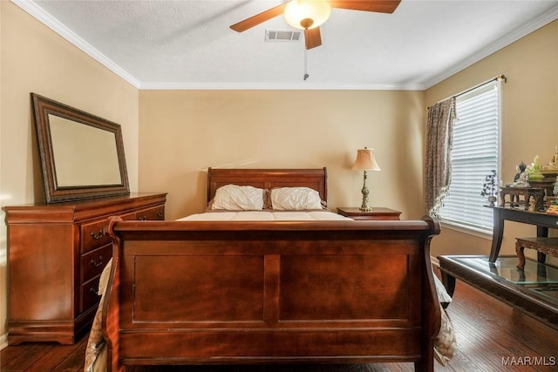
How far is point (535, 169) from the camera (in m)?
2.029
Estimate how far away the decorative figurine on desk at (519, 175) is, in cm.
212.7
